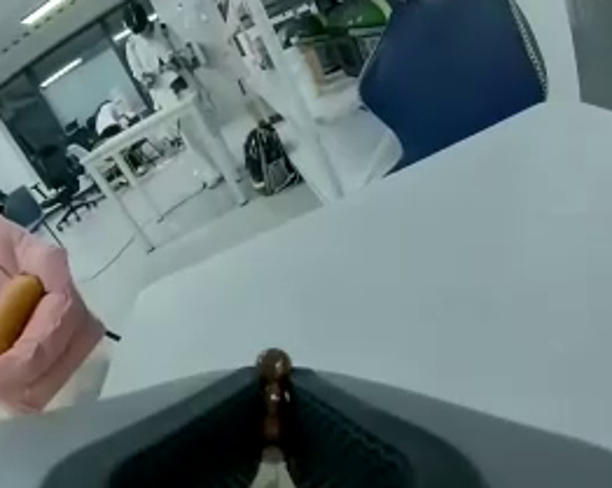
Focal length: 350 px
Input: Find the distance between the surface at x=307, y=33 and the surface at x=103, y=293. Roughly is fine.
Output: 7 ft
Input: The surface at x=36, y=38 closer than 7.5 ft to the lens? (yes/no)
Output: no
Input: The surface at x=430, y=26 — depth? Roughly is fine.
Output: 2 ft
Input: What's the range from the camera to the surface at x=522, y=155? Roughly is fine.
Output: 1 ft
Input: Estimate how far from the lens the surface at x=68, y=211 is. Roughly is fine.
Output: 14 ft
Input: Could you check if the surface at x=307, y=33 is closer to the camera than 7.1 ft? (yes/no)
Output: yes
Input: Is the camera more than 20 ft away from the surface at x=103, y=293? (yes/no)
Output: no
